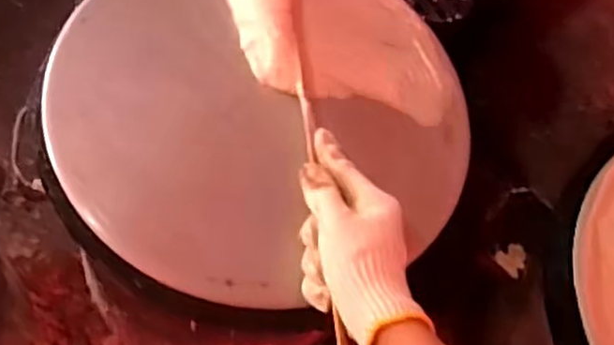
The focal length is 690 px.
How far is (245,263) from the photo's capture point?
1.814ft

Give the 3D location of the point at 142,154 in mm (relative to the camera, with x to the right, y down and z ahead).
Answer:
(-144, -15, 588)

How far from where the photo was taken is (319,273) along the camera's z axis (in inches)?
19.85

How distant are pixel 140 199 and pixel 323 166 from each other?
0.155 m

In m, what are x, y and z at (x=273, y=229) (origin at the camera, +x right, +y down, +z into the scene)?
(-0.030, 0.045, 0.569)

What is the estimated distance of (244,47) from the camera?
624 millimetres

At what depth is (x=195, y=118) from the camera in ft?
1.998

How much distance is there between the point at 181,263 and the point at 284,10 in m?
0.241

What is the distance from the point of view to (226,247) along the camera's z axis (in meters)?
0.561

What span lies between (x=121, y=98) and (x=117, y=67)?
3.4 cm

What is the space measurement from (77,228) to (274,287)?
0.164 metres

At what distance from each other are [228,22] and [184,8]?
4.7 cm

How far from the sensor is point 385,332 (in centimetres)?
45.3

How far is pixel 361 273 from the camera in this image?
472mm

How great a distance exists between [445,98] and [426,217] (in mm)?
127

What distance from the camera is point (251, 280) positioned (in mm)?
545

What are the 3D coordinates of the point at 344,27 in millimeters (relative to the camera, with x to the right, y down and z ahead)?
(33, -141, 677)

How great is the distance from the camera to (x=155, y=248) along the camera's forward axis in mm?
551
